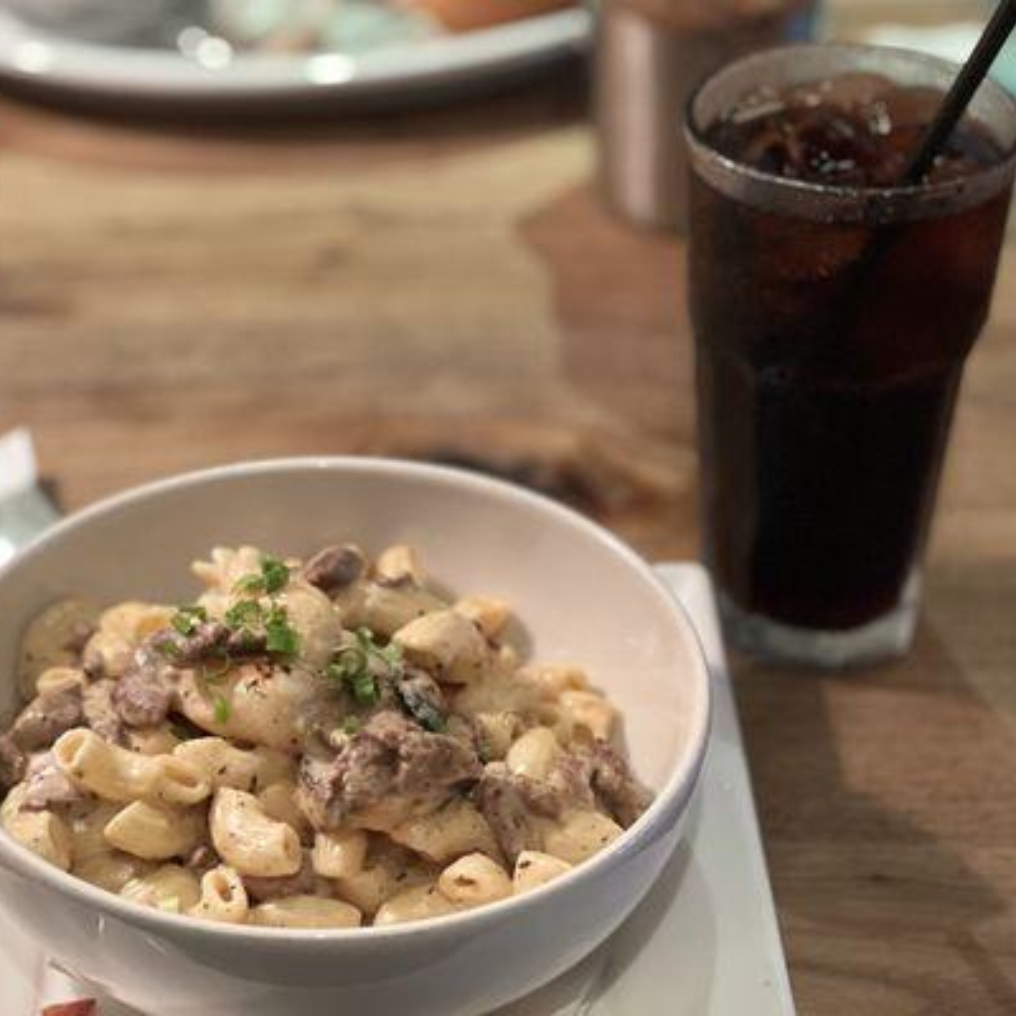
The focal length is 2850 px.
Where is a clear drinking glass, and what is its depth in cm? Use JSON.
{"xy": [834, 361], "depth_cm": 73.7}
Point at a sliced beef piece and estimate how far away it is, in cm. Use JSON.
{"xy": [384, 775], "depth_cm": 62.7}
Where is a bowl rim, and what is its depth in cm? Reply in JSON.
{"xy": [207, 928], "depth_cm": 59.2}
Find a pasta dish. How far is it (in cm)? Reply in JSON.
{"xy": [306, 748], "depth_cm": 64.9}
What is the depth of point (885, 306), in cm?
72.7
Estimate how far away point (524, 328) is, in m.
0.96
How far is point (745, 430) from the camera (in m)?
0.77
